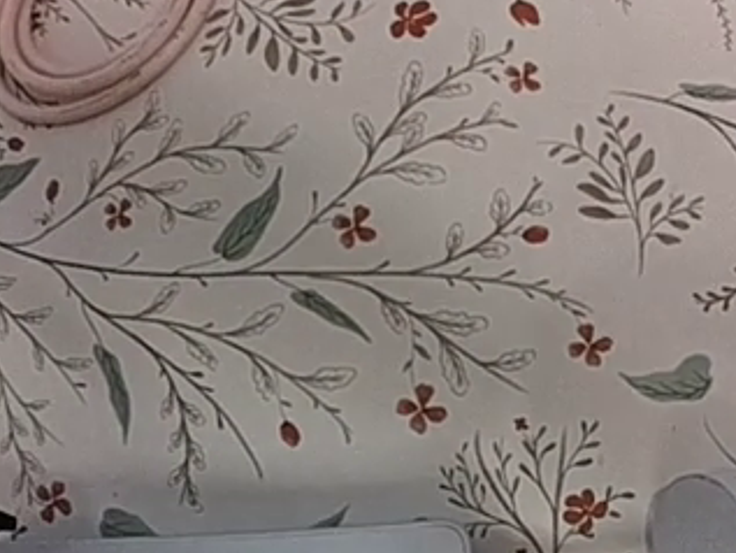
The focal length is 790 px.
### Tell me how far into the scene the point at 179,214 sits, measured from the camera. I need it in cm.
27 cm.

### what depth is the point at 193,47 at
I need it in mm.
287 mm.

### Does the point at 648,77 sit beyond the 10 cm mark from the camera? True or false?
True.

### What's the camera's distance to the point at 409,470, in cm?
23 cm.

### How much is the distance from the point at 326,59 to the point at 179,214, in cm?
7 cm.

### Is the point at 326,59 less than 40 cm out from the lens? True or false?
True.

